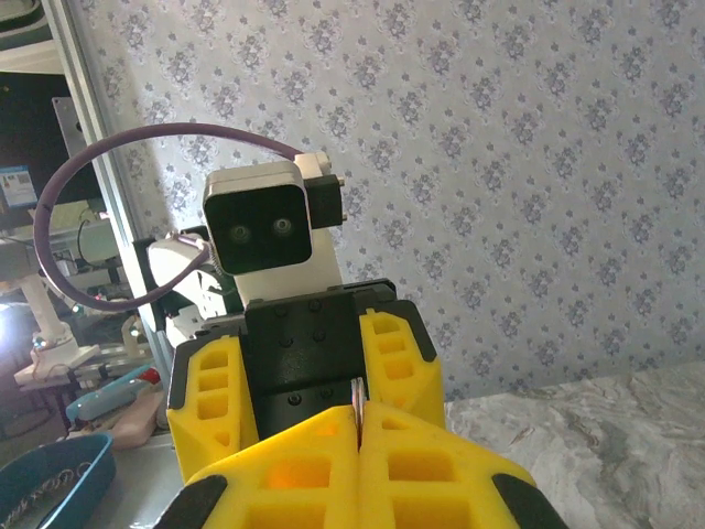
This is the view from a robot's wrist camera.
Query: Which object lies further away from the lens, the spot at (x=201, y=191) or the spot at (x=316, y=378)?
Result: The spot at (x=201, y=191).
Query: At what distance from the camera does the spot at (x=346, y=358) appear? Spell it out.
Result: Two hundred seven millimetres.
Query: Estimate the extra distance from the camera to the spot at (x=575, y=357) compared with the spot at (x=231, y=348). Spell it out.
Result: Five hundred ninety millimetres.
